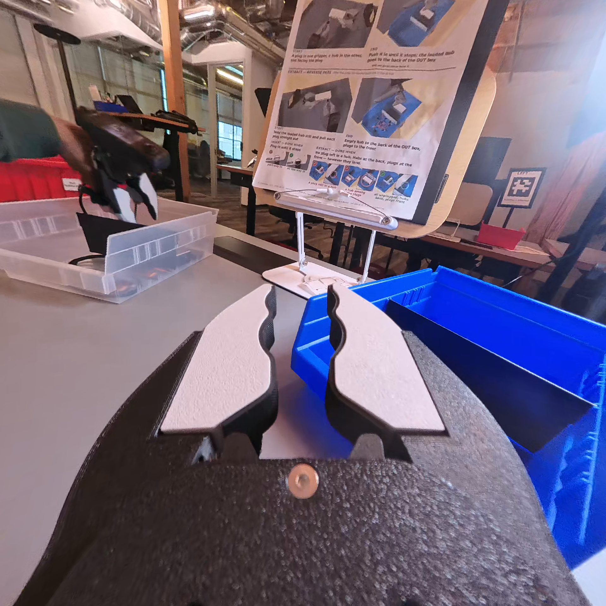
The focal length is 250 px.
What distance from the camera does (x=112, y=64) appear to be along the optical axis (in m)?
4.94

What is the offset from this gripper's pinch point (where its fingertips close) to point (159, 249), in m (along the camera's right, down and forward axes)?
(-0.231, -0.077, 0.266)

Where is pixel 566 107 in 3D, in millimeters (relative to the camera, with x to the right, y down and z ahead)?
(3769, -2802, 3638)

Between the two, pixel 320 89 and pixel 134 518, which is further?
pixel 320 89

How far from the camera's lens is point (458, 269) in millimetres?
1800

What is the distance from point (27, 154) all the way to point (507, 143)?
1704 millimetres

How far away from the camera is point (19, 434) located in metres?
0.19

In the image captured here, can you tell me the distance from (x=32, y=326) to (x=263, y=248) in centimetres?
48.0

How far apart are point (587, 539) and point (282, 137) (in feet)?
1.76

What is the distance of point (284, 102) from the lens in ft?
1.43

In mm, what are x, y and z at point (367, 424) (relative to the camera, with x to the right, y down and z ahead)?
(17, 31, 66)

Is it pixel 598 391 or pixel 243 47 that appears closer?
pixel 598 391

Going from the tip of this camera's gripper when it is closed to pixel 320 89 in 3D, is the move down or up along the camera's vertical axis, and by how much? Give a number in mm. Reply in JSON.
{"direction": "up", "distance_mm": 336}

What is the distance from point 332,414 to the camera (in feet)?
0.25

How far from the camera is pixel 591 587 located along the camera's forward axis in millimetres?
163

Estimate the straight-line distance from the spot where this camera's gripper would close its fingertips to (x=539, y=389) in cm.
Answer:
24.2

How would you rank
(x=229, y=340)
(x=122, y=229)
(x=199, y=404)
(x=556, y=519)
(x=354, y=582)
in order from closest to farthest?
(x=354, y=582) < (x=199, y=404) < (x=229, y=340) < (x=556, y=519) < (x=122, y=229)

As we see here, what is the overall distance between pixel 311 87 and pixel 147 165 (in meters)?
0.29

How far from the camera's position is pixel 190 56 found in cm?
487.9

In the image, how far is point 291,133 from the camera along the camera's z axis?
1.425 feet

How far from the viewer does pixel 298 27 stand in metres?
0.42

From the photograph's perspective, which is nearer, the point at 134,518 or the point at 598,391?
the point at 134,518

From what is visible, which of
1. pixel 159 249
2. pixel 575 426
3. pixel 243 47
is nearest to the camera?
pixel 575 426

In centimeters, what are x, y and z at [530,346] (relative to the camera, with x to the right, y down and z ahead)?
(29.7, 5.7, 33.2)

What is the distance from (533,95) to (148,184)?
604.3 cm

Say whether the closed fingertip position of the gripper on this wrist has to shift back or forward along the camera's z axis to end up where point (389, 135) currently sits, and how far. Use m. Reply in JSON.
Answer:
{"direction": "forward", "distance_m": 0.232}

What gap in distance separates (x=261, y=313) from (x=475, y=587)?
0.284 feet
